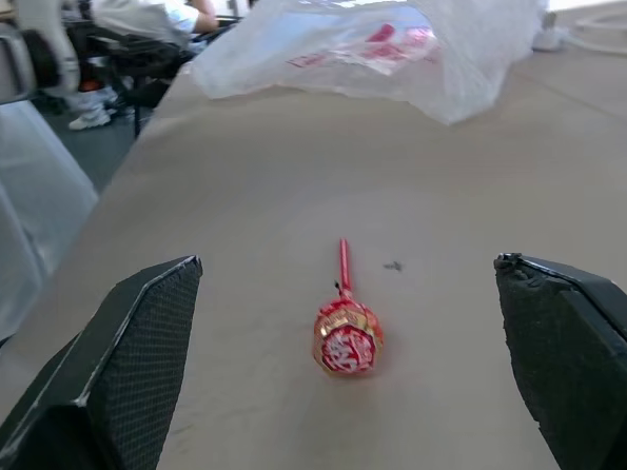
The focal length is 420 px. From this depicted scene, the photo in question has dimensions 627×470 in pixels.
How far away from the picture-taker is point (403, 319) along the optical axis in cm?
16.5

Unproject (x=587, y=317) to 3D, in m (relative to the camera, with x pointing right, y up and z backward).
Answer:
(0.045, -0.014, -0.068)

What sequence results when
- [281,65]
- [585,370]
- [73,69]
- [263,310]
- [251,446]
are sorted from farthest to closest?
[281,65], [73,69], [263,310], [251,446], [585,370]

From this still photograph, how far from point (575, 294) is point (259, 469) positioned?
9.6cm

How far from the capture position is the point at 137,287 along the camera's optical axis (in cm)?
7.5

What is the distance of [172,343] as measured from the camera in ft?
0.27

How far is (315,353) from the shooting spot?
0.15m

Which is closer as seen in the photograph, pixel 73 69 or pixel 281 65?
pixel 73 69

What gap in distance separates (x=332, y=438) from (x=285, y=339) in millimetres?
46

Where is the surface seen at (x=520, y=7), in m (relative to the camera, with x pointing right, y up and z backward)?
(0.192, 0.211, -0.384)

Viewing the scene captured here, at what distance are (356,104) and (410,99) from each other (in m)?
0.05

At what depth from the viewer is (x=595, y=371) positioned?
6.4 cm

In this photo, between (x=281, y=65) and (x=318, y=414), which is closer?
(x=318, y=414)

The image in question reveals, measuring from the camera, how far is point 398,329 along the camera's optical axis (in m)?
0.16

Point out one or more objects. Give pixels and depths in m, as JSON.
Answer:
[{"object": "lollipop", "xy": [346, 336], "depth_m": 0.147}, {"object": "bag", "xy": [378, 36], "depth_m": 0.467}]

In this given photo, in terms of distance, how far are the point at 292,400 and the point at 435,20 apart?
0.33 m

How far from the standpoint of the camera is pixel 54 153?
0.85 m

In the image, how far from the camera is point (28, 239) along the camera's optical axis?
0.78 meters
